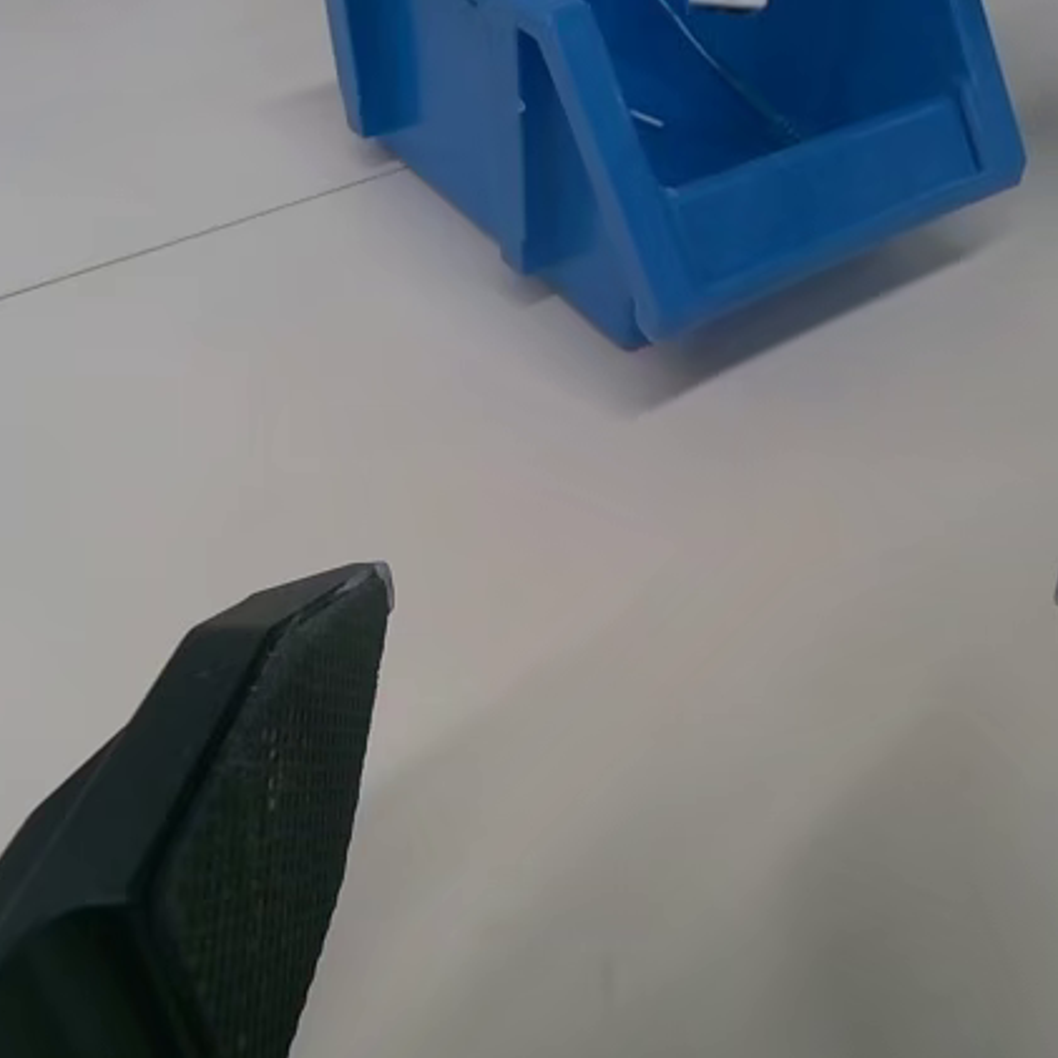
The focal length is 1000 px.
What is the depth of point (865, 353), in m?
0.278
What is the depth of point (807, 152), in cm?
24.3
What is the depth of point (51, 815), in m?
0.063
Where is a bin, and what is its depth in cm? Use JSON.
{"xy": [797, 182], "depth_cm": 24.2}
